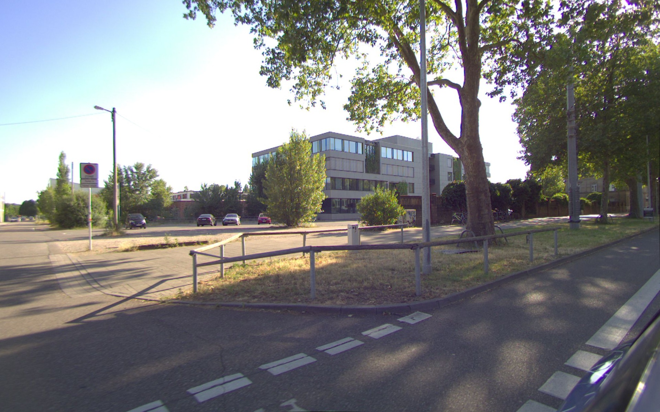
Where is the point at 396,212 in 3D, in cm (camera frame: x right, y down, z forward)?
(426, 58, 2058)

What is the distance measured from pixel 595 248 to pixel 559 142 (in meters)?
16.6

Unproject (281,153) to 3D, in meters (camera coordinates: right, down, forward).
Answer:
(-4.52, -4.83, 34.97)

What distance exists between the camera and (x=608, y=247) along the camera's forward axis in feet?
39.0

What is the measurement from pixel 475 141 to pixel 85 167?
47.7ft

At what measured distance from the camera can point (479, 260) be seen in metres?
8.39

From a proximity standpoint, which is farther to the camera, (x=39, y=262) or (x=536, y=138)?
(x=536, y=138)

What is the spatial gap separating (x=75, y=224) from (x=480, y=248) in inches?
1859

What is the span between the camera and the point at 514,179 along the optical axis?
39.1m

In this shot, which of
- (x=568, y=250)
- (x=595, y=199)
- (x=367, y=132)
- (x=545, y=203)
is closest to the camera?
(x=568, y=250)

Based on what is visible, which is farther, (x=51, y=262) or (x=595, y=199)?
(x=595, y=199)

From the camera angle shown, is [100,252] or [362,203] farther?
[362,203]

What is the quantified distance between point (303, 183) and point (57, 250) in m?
20.8

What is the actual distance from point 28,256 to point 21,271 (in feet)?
12.6

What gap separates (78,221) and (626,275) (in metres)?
50.6

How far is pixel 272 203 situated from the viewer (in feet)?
113

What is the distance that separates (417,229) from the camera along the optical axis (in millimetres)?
20354

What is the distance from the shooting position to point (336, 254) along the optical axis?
1016cm

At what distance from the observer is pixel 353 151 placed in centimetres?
7012

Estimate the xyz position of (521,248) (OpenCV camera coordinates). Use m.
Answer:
(6.01, 1.38, 10.46)

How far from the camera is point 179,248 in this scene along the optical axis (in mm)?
13066

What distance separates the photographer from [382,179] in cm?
7584

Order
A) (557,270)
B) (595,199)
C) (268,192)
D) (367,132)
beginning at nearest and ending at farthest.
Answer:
1. (557,270)
2. (367,132)
3. (268,192)
4. (595,199)
